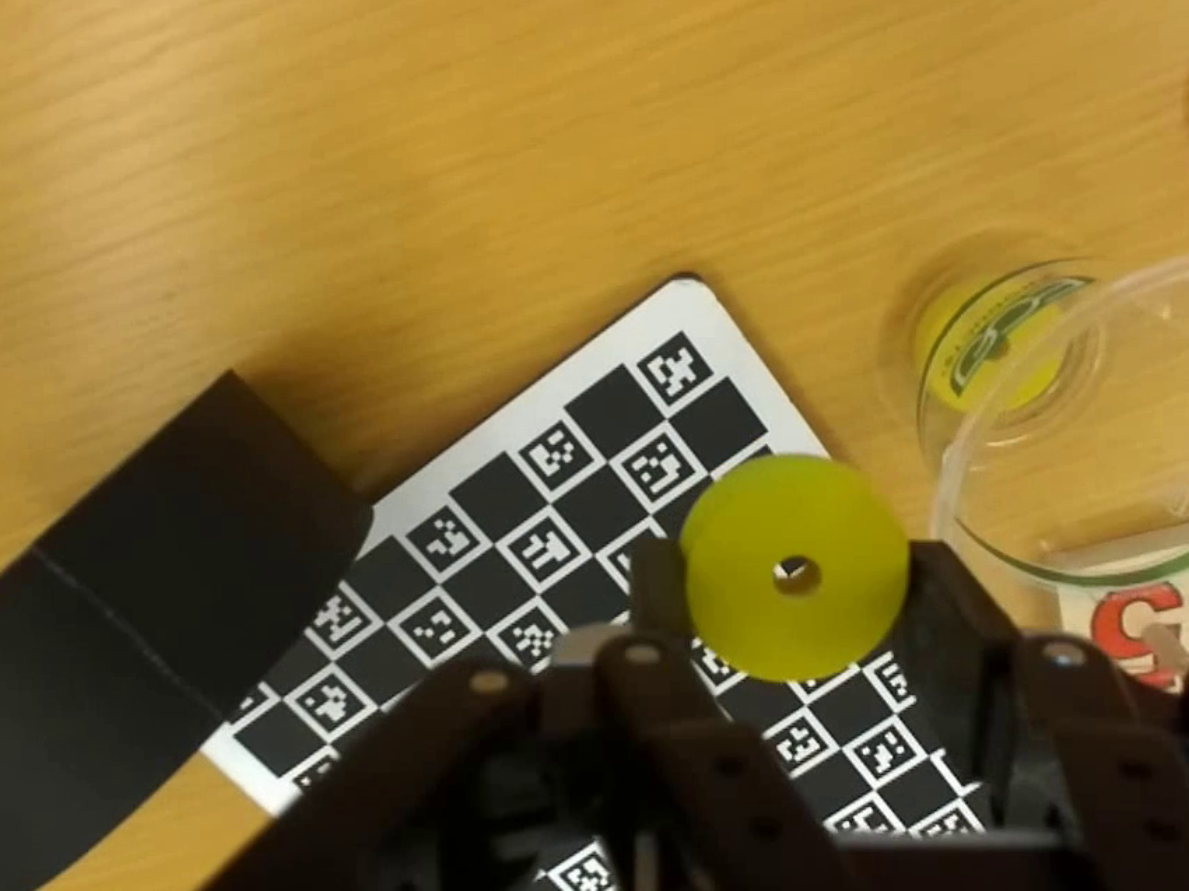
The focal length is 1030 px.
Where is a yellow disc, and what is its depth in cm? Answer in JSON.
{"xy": [792, 514], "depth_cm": 15.6}
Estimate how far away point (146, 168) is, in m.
0.260
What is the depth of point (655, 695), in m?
0.117
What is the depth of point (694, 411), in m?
0.276
